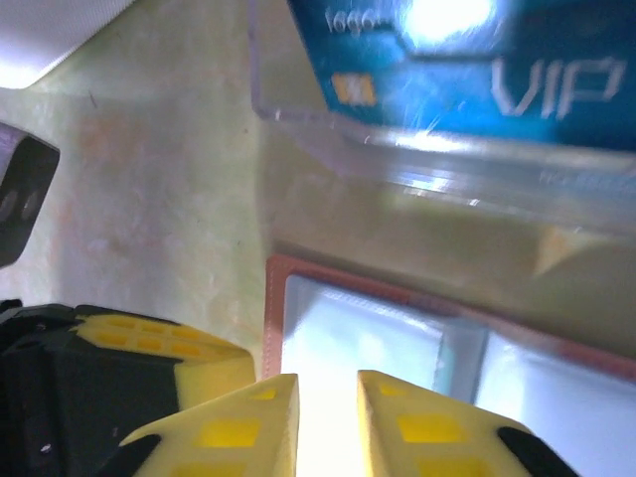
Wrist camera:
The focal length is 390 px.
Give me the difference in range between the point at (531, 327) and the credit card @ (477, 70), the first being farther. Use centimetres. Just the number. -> 3.2
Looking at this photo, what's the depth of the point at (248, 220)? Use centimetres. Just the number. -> 16.3
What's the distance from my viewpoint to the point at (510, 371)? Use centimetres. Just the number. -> 10.1
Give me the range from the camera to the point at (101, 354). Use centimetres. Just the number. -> 11.3
